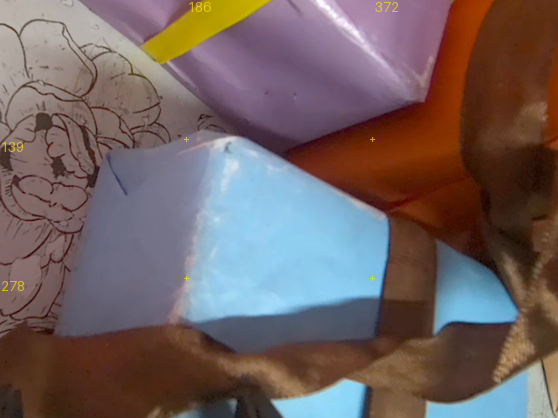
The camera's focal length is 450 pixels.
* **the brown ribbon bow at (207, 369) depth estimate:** 9.5 centimetres
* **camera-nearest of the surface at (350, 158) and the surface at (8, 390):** the surface at (8, 390)
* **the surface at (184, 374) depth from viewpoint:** 9.3 centimetres
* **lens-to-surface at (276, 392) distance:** 10.4 centimetres
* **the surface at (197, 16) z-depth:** 15.2 centimetres
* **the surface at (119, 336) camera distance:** 9.4 centimetres
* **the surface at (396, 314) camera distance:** 13.8 centimetres
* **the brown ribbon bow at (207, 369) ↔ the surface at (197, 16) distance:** 11.0 centimetres
